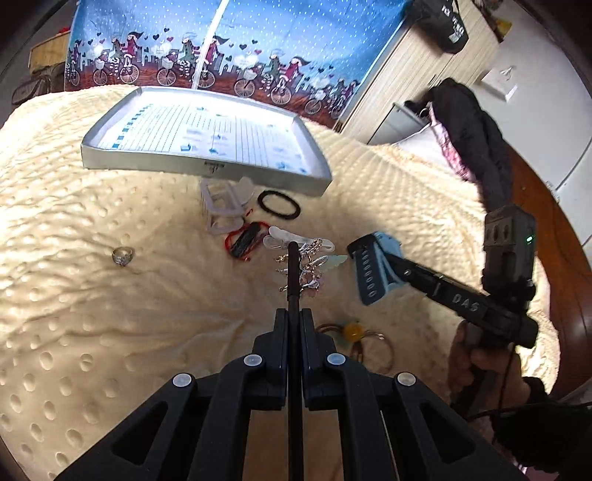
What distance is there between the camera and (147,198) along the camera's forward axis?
0.201 meters

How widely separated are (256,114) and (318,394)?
1.614 ft

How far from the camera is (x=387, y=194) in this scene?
0.398m

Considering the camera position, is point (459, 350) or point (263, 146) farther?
point (263, 146)

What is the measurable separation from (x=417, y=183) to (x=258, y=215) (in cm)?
43.9

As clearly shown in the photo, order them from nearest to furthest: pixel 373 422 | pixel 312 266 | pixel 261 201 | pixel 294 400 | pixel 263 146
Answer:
pixel 373 422, pixel 294 400, pixel 312 266, pixel 261 201, pixel 263 146

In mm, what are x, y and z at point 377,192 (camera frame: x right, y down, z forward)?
(159, -121, 392)

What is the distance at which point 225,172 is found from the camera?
253mm

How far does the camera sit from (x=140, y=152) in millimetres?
193

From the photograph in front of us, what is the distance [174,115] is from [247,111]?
157 millimetres

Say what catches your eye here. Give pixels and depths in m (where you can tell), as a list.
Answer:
- thin dark strip (293, 266): 0.136 m
- black hair tie (278, 204)
- shallow grey tray (207, 163): 0.234 m
- ring (122, 255)

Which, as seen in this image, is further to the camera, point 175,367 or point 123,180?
point 123,180

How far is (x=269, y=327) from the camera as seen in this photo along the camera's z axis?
0.532ft

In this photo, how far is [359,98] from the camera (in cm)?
100.7

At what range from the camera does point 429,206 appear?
0.442 metres

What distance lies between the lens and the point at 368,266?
19.4cm

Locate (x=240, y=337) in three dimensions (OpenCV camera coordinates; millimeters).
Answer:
(-36, 55, 146)

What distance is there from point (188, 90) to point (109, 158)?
0.858ft
